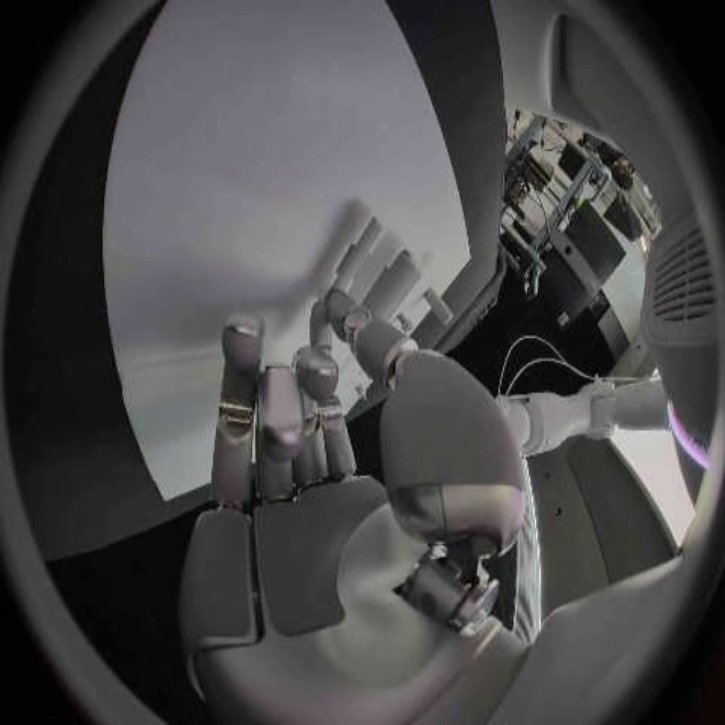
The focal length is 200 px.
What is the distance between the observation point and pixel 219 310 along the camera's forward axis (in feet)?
0.321

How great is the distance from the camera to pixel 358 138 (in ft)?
0.254

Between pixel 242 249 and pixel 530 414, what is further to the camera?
pixel 530 414

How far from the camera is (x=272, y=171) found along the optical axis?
2.66 inches

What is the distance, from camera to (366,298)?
15.6cm

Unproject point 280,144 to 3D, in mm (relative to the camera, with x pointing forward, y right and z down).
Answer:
(61, -32, -71)

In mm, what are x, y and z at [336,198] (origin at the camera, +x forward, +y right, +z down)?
(97, -12, -72)

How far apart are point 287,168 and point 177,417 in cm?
16.3

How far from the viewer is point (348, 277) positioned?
0.447ft

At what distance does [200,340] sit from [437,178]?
0.630 ft

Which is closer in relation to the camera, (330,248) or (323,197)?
(323,197)

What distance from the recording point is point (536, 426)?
309mm

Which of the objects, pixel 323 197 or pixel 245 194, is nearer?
pixel 245 194

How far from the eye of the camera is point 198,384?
12.1 cm

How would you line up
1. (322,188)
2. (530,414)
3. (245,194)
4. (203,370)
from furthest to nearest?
(530,414), (203,370), (322,188), (245,194)

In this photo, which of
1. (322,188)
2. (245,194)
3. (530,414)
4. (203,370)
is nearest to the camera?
(245,194)

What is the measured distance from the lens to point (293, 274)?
4.61 inches

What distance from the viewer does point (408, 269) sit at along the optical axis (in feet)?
0.449

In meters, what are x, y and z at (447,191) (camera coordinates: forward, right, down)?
(0.146, 0.080, -0.122)

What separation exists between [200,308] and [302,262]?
6.3 cm

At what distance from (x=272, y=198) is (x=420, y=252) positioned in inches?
6.20

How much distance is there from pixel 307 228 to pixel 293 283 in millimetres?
31

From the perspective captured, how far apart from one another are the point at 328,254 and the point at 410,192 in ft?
0.231
